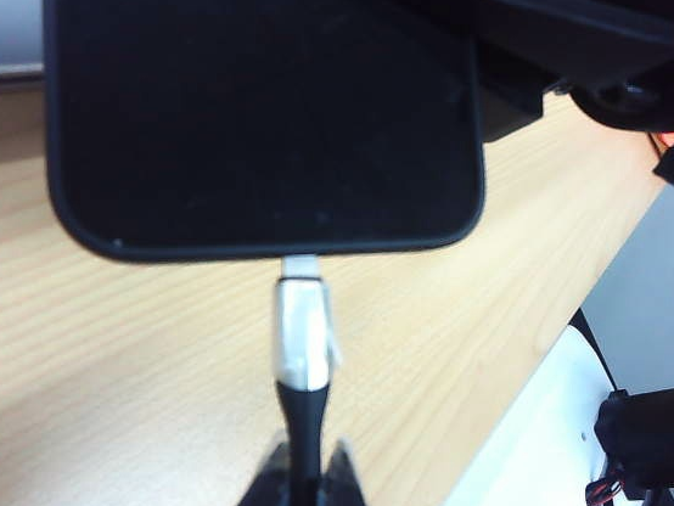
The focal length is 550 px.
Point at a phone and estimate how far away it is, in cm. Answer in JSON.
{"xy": [248, 105], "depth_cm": 8.5}
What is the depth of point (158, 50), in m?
0.08
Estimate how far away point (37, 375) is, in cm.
14.3
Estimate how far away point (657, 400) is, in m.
0.34
